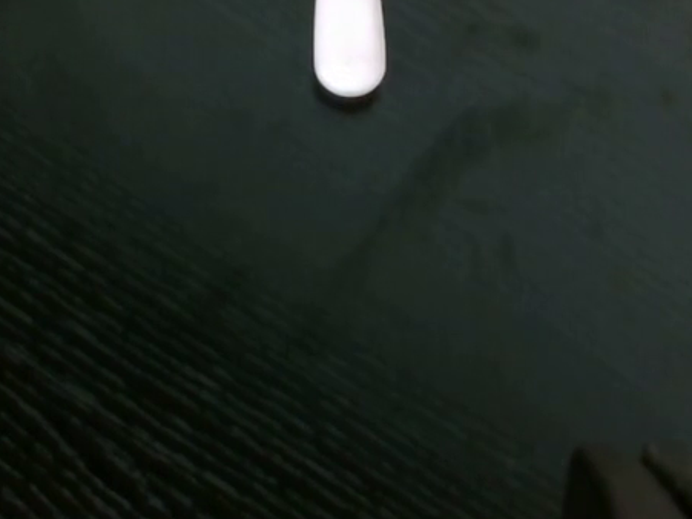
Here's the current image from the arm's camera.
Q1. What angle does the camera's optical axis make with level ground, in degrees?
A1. Approx. 68 deg.

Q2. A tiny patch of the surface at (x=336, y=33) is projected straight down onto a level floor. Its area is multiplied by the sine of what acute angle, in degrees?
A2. Approx. 87 deg.

